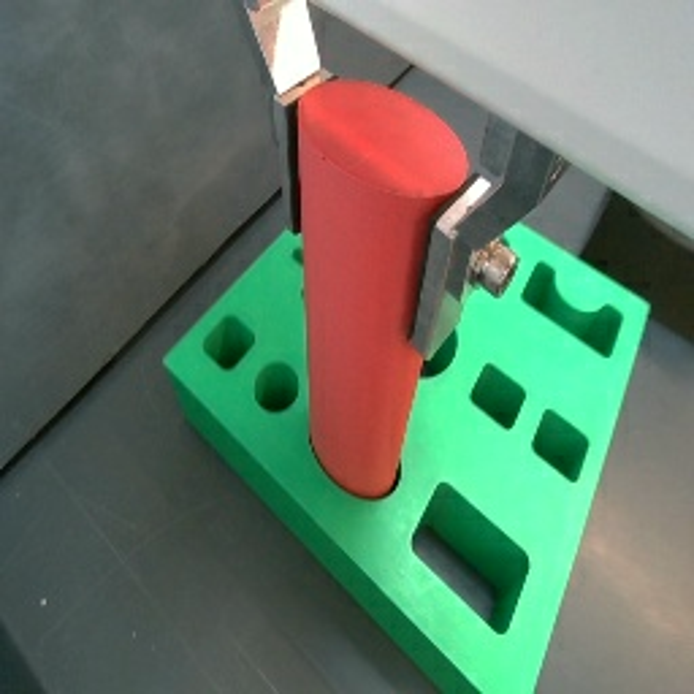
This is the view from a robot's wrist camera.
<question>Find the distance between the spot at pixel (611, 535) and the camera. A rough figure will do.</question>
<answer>About 27cm.</answer>
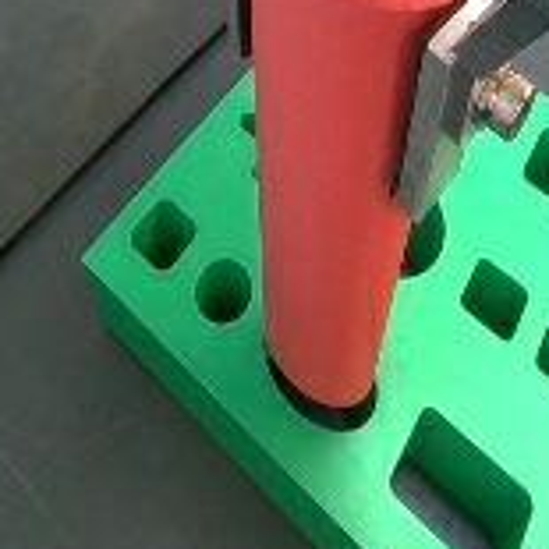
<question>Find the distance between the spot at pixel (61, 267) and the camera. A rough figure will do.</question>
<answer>About 33cm.</answer>
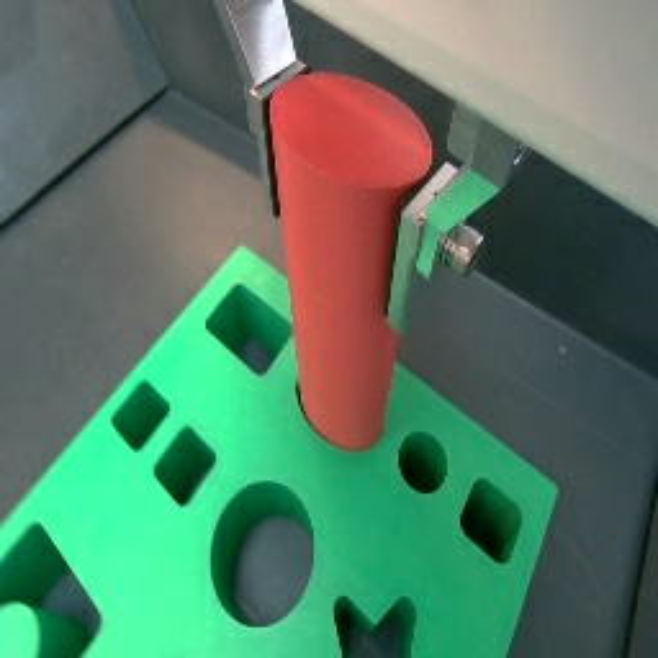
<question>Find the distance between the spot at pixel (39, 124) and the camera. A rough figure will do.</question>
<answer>About 40cm.</answer>
